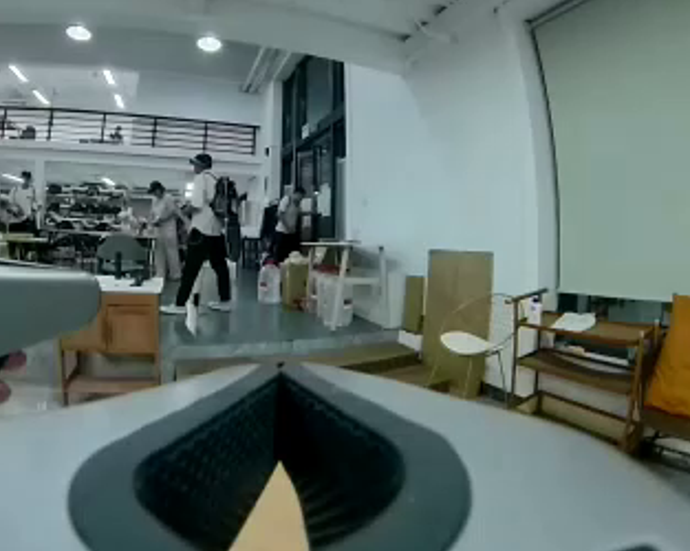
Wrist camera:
The estimated depth of pixel 364,78 from the camera is 3.41 meters.
The estimated depth of pixel 422,124 from the camera is 2.75 meters.
The estimated depth of pixel 448,76 from the camera is 2.40 meters.
